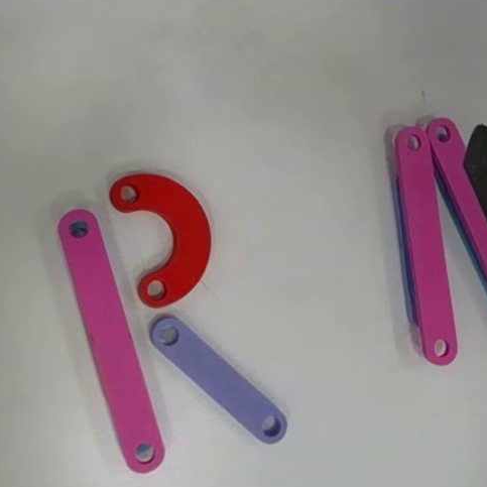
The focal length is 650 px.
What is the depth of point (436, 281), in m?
0.352
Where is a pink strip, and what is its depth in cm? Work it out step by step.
Position in the image: (99, 301)
Opposite edges: (72, 211), (148, 470)
Span in pixels = sqrt((148 - 72)**2 + (470 - 211)**2) = 270 px
Actual span ~ 13.1 cm
Depth = focal length * actual span / span in pixels = 650 * 13.1 / 270 = 31.5 cm
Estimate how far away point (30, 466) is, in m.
0.310
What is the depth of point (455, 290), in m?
0.366
